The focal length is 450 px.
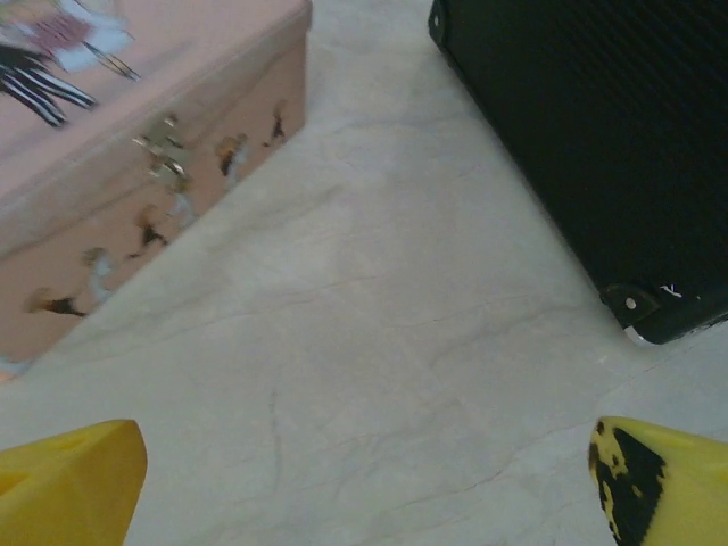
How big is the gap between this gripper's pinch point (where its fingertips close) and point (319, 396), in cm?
13.2

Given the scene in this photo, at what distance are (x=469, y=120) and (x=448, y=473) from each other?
0.825 feet

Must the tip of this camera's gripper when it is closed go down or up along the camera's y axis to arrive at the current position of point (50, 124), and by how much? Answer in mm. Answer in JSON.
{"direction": "up", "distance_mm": 95}

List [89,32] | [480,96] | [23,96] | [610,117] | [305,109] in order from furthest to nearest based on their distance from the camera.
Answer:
[480,96]
[305,109]
[610,117]
[89,32]
[23,96]

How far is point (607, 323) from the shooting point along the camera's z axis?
0.26m

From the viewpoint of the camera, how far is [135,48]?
203mm

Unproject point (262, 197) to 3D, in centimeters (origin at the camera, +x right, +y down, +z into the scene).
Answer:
(-6.0, -4.8, 27.7)

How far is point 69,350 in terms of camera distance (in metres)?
0.22

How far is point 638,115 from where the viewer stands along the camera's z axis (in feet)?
0.69

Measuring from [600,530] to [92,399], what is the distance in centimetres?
24.4

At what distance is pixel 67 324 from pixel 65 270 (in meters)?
0.04

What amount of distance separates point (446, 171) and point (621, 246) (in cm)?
12.0

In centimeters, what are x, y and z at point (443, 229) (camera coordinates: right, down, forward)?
(5.3, -2.9, 28.3)

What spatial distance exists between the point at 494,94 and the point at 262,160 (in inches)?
6.61

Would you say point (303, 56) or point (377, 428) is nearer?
point (377, 428)

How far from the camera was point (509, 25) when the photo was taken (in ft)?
0.92

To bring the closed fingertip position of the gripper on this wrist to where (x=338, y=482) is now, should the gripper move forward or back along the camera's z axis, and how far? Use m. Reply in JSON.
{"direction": "forward", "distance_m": 0.109}

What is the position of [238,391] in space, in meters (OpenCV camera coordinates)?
(-0.058, 0.057, 0.216)

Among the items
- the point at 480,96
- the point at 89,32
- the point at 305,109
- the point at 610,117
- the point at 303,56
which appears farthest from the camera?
the point at 480,96

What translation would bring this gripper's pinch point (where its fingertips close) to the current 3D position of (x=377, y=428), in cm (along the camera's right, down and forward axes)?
(0.7, 3.9, 12.4)

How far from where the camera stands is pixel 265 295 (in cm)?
24.4

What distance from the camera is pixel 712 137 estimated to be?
0.601 feet

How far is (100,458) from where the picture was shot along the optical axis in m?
0.08

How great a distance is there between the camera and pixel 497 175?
1.027 ft

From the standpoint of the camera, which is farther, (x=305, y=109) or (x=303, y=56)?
(x=305, y=109)
